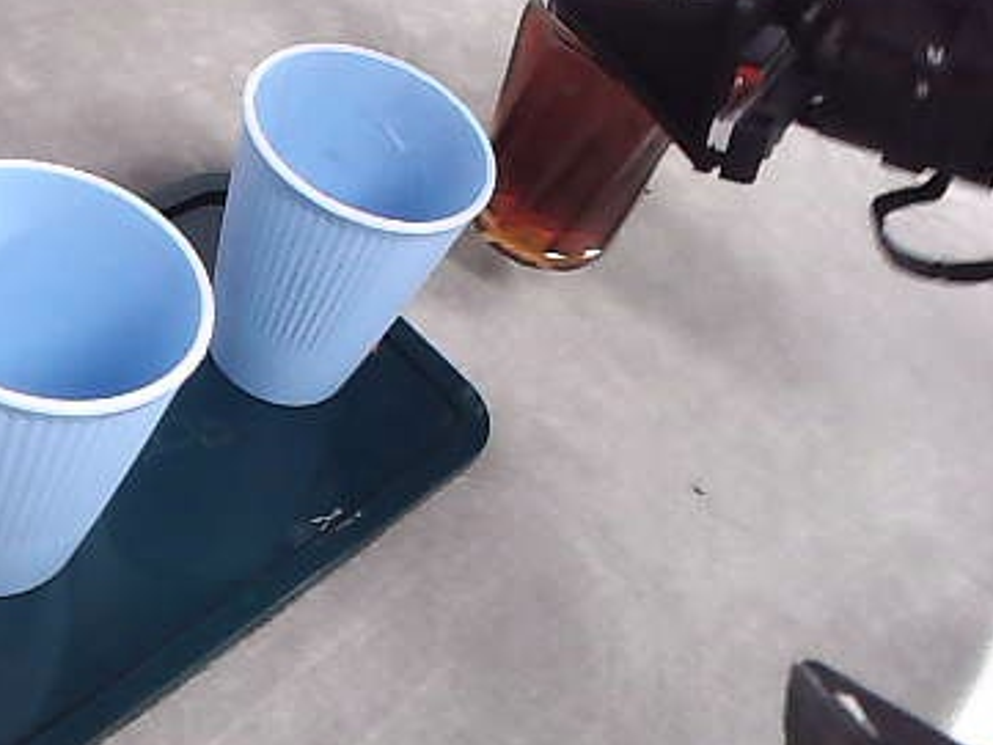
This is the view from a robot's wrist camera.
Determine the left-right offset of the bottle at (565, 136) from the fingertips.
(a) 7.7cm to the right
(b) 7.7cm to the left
(a) 7.7cm to the right
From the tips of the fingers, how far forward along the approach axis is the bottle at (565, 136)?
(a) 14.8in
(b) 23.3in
(a) 14.8in
